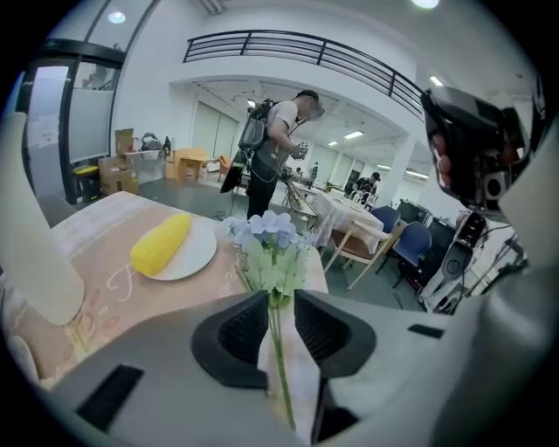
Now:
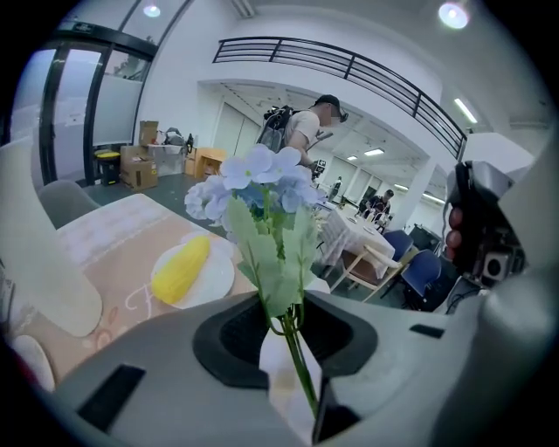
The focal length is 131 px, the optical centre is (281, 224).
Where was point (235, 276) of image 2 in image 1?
[217, 248]
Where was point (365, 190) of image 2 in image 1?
[349, 174]
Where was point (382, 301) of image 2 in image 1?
[377, 277]
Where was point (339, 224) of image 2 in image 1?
[325, 205]
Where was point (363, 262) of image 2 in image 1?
[354, 238]
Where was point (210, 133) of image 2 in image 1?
[187, 133]
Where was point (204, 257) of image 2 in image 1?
[185, 232]
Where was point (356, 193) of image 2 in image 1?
[341, 177]
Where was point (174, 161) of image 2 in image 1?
[153, 166]
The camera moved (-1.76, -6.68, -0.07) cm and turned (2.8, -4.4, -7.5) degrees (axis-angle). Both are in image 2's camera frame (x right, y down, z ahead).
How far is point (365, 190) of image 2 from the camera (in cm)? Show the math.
In image 1: (349, 174)
Lens distortion: too large to triangulate
Estimated depth ≈ 482.9 cm
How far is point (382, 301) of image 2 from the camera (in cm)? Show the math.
In image 1: (377, 277)
Lens distortion: too large to triangulate
Estimated depth ≈ 133.8 cm
